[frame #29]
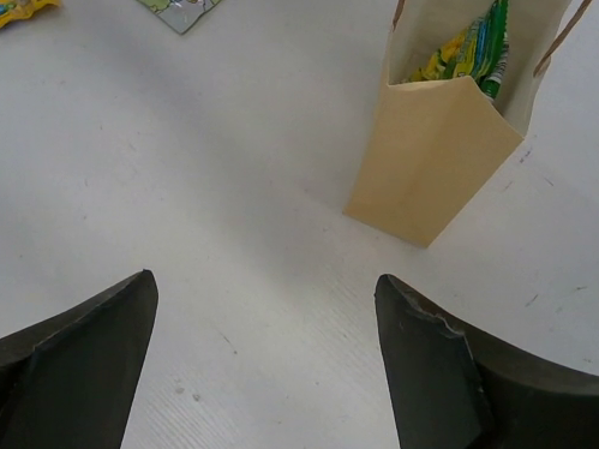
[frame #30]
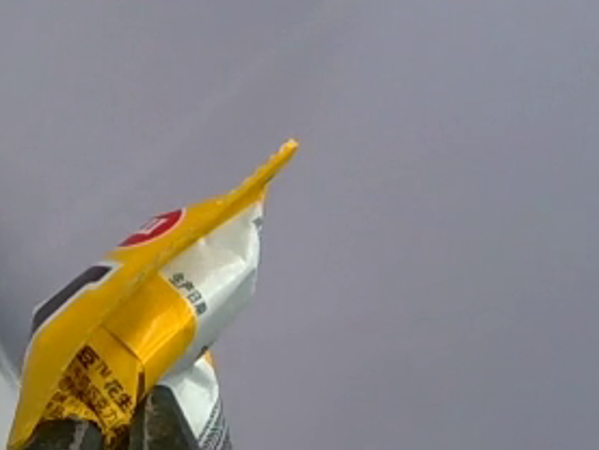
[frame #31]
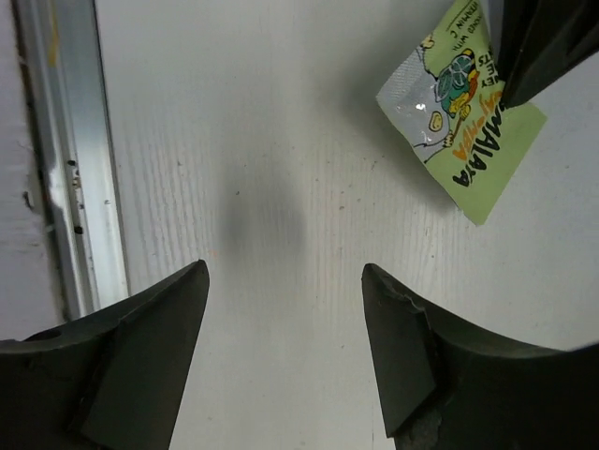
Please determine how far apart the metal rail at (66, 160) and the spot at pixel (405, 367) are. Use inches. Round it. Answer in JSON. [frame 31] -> {"answer_in": 9}
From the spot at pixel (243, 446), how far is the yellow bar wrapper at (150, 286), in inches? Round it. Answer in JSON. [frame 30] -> {"answer_in": 23}
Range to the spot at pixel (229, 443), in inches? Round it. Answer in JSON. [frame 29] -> {"answer_in": 15}
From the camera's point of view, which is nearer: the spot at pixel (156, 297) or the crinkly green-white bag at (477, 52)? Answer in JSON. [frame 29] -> {"answer": "spot at pixel (156, 297)"}
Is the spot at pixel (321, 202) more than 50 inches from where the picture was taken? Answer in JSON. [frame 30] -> {"answer": false}
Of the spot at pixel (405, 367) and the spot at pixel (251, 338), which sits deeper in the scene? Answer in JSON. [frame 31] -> {"answer": "spot at pixel (251, 338)"}
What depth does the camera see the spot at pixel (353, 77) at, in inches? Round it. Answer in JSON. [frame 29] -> {"answer_in": 18}
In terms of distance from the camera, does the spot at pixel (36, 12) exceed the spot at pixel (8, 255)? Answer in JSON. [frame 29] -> {"answer": true}
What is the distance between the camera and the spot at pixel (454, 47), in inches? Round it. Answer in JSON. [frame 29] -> {"answer_in": 15}
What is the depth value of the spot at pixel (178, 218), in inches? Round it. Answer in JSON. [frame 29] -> {"answer_in": 17}
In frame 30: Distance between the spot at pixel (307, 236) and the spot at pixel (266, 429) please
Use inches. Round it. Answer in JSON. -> {"answer_in": 6}
